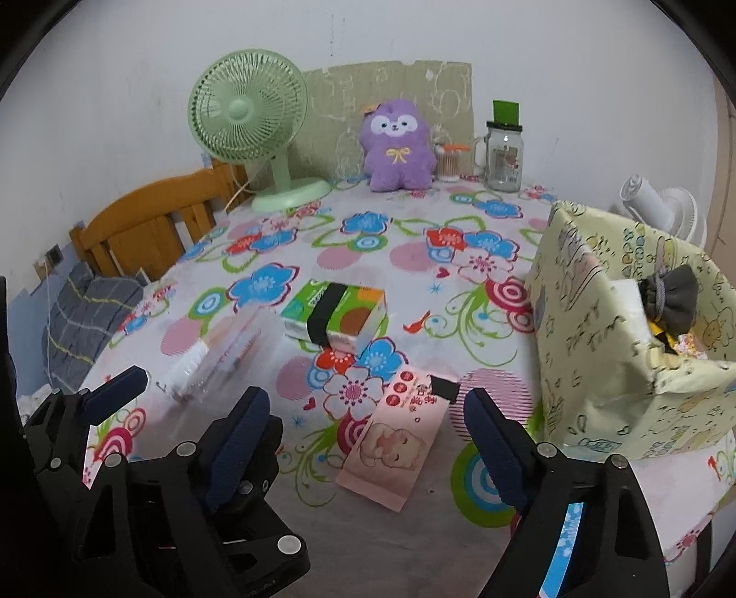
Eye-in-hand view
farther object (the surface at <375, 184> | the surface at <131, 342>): The surface at <375, 184>
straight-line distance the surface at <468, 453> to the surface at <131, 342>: 36 centimetres
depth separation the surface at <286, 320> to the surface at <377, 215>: 18 centimetres
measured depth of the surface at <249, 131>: 36 centimetres
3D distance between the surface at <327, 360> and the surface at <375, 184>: 41 centimetres
